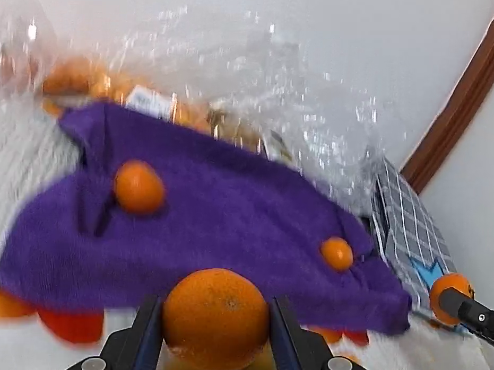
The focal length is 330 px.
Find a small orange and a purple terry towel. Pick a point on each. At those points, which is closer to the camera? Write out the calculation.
Small orange: at (139, 188), depth ≈ 23.3 cm
Purple terry towel: at (236, 210), depth ≈ 33.3 cm
Depths: 23.3 < 33.3
Closer to the camera: small orange
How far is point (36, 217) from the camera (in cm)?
16.2
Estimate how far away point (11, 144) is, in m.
0.242
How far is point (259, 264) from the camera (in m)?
0.280
